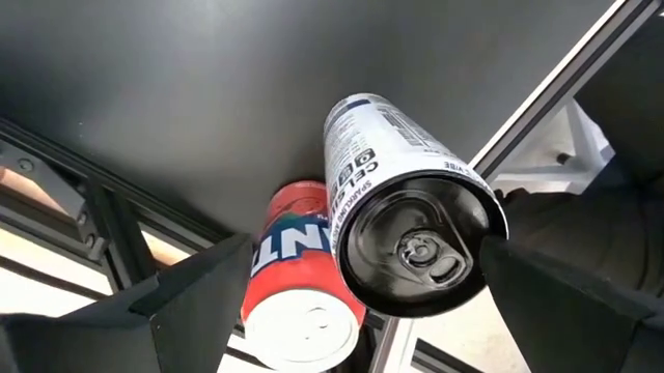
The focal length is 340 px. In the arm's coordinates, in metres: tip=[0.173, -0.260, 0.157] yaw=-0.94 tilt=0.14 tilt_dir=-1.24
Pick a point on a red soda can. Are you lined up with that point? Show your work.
Red soda can: at (302, 302)
Going straight down, the gripper lands at: (365, 245)
Offset right in the picture ≈ -0.022 m
Offset up in the picture ≈ -0.047 m
Picture right, in the arm's axes = (cos(yaw), sin(yaw)) = (cos(-0.94), sin(-0.94)) = (0.590, -0.808)
Picture up, in the arm's axes = (-sin(yaw), cos(yaw)) = (0.808, 0.590)
Move = offset right × picture right + offset up × picture up = -0.022 × (0.590, -0.808) + (-0.047) × (0.808, 0.590) = (-0.051, -0.010) m
Goal = tip + move = (0.173, -0.260) + (-0.051, -0.010) = (0.122, -0.270) m
Distance to move = √((-0.051)² + (-0.010)²) = 0.052 m
Lined up (within 0.02 m)? 0.052 ≥ 0.02, so no
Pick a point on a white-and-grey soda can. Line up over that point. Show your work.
White-and-grey soda can: at (415, 228)
Going straight down, the gripper lands at: (365, 245)
Offset right in the picture ≈ 0.016 m
Offset up in the picture ≈ 0.007 m
Picture right, in the arm's axes = (cos(yaw), sin(yaw)) = (cos(-0.94), sin(-0.94)) = (0.590, -0.808)
Picture up, in the arm's axes = (-sin(yaw), cos(yaw)) = (0.808, 0.590)
Move = offset right × picture right + offset up × picture up = 0.016 × (0.590, -0.808) + 0.007 × (0.808, 0.590) = (0.015, -0.009) m
Goal = tip + move = (0.173, -0.260) + (0.015, -0.009) = (0.188, -0.269) m
Distance to move = √(0.015² + (-0.009)²) = 0.017 m
Lined up to begin with (within 0.02 m)? 0.017 < 0.02, so yes
